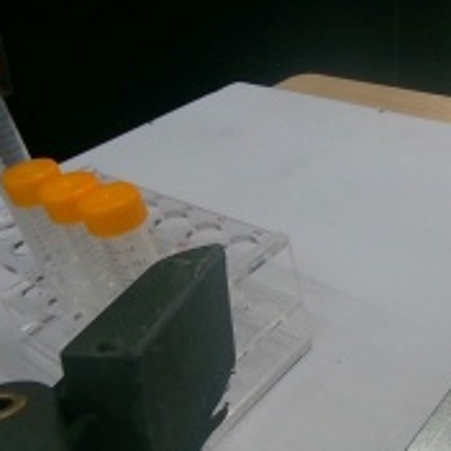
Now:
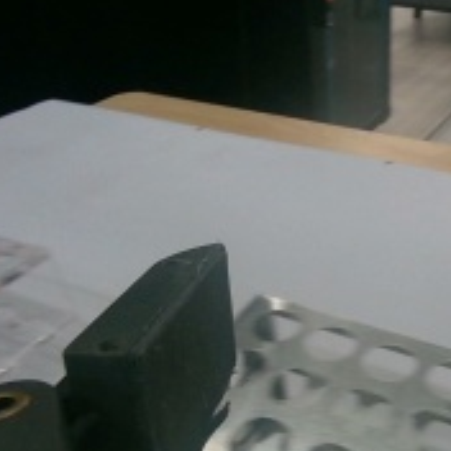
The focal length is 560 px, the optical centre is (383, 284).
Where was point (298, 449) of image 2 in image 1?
out of view
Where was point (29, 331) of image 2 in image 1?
[258, 316]
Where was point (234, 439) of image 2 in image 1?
out of view
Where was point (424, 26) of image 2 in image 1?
out of view
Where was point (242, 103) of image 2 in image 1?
[389, 83]
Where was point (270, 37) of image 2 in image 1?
[421, 15]
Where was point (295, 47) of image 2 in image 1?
[446, 24]
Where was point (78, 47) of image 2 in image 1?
[244, 30]
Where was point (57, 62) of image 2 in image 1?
[226, 45]
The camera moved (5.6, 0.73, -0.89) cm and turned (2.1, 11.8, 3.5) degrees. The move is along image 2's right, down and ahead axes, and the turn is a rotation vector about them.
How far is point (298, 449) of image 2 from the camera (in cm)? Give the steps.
In image 1: out of view, so can't triangulate
Depth by eye ≈ 16.3 cm
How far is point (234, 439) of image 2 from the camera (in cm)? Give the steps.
In image 1: out of view, so can't triangulate
Depth by eye ≈ 16.6 cm
